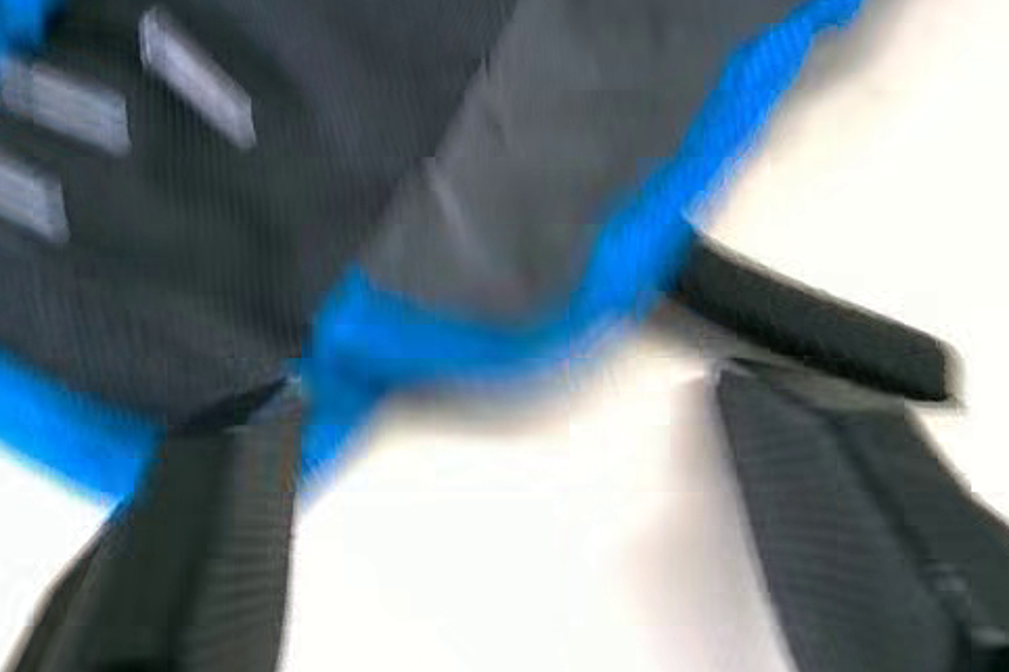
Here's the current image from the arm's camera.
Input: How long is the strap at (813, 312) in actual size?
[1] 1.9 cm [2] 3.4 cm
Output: 2
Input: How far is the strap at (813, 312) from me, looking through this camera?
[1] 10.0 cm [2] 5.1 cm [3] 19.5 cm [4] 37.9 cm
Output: 1
